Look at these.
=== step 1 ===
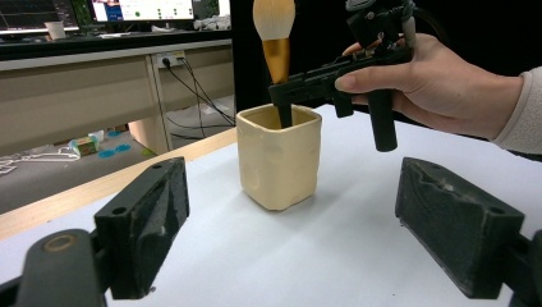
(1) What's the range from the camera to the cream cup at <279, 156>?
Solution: 12 inches
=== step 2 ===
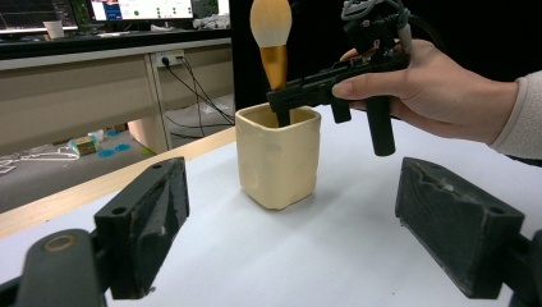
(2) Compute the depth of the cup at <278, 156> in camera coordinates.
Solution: 12 inches
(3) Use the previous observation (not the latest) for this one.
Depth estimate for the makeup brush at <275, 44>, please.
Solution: 11 inches
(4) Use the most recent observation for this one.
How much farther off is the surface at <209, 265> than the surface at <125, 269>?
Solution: 8 inches
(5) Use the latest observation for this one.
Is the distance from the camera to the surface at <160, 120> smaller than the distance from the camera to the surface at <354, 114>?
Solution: No
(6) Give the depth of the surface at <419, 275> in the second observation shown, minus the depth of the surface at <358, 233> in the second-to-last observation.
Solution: -2 inches
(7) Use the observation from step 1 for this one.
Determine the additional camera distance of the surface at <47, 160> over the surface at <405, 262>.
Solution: 61 inches
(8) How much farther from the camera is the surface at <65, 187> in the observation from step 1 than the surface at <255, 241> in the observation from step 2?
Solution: 49 inches
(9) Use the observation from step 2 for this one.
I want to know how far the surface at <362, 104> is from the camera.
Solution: 12 inches
